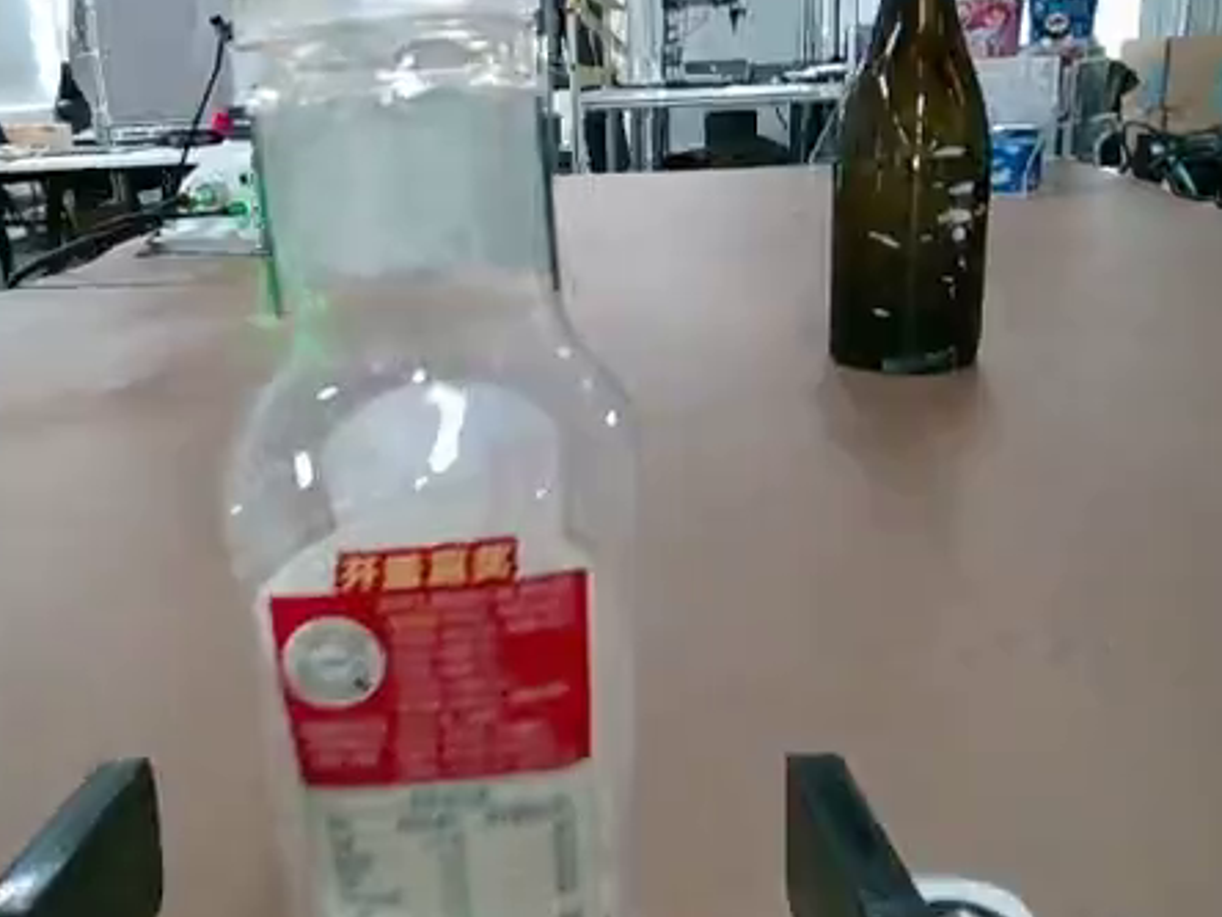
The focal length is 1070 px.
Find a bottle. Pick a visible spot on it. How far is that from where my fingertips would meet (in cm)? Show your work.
Where the fingertips would meet: pixel (481, 761), depth: about 15.6 cm
Bottle: pixel (912, 141), depth: about 57.6 cm
Forward = object depth - fingertip depth = 57.6 - 15.6 = 42.0 cm
Right of the fingertips: about 21.0 cm
Down from the fingertips: about -18.8 cm
Distance = sqrt(forward^2 + right^2 + down^2) = sqrt(42.0^2 + 21.0^2 + (-18.8)^2) = 50.6 cm
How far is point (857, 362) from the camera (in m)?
0.618
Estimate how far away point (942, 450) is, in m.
0.489
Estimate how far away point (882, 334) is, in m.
0.605
